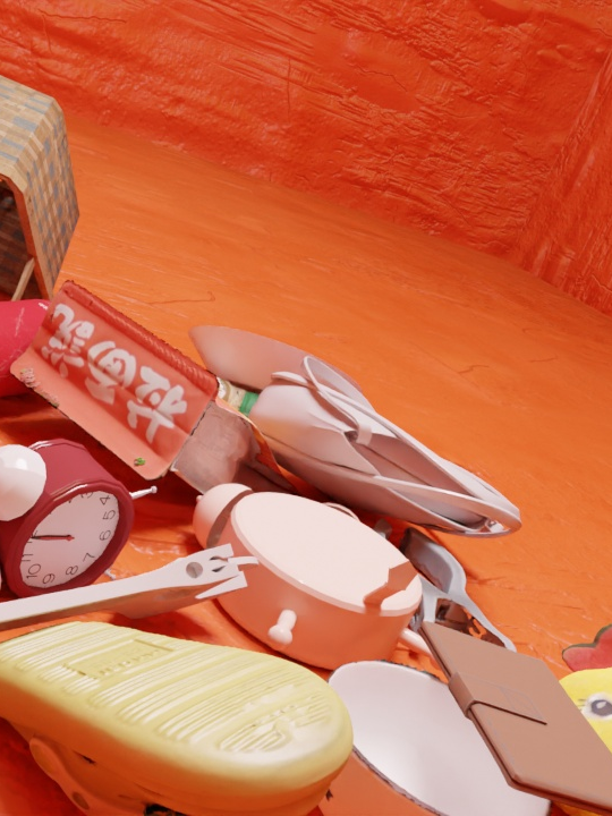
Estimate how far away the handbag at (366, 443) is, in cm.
79.6
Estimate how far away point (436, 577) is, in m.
0.739
